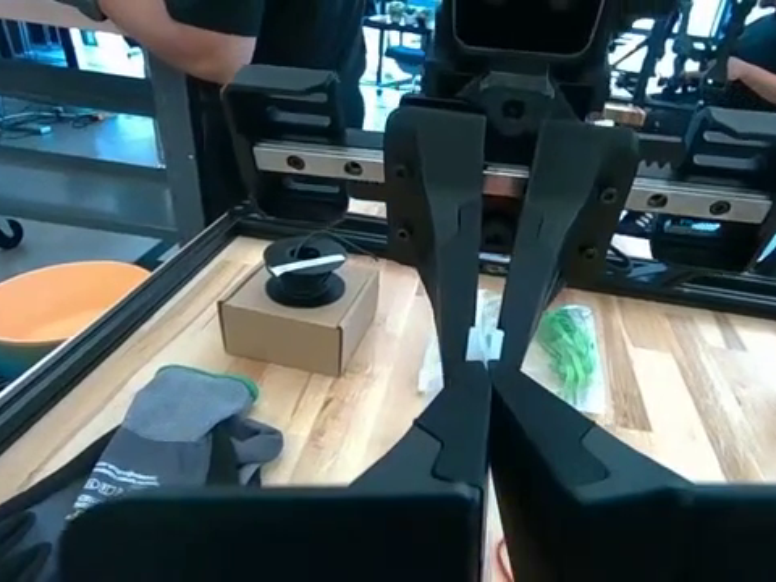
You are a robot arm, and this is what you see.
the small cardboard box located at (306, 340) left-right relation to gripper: Left.
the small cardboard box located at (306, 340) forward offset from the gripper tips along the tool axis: 0.289 metres.
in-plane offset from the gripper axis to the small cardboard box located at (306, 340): 0.121 metres left; 0.123 metres down.
